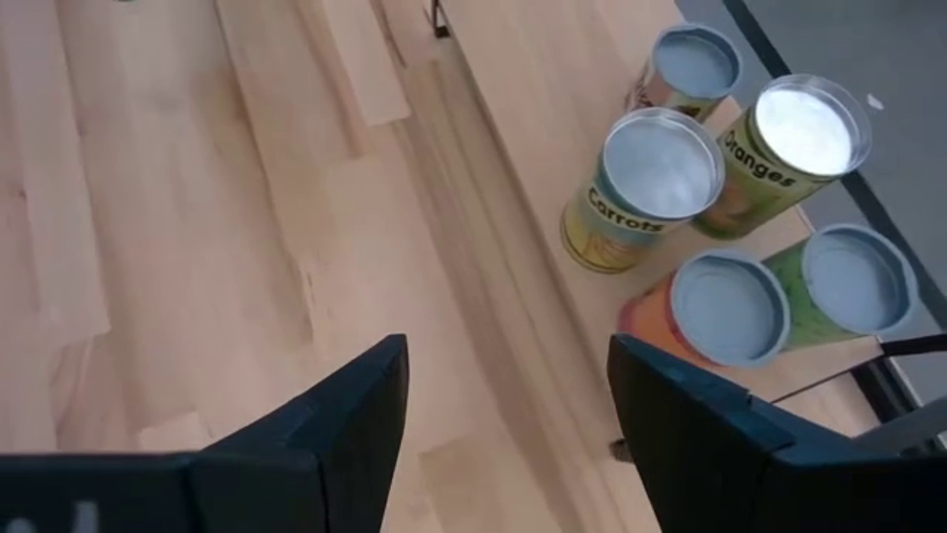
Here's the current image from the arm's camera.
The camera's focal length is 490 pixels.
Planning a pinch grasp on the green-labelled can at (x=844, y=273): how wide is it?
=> 0.070 metres.
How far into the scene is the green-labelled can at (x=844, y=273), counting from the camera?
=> 0.275 metres.
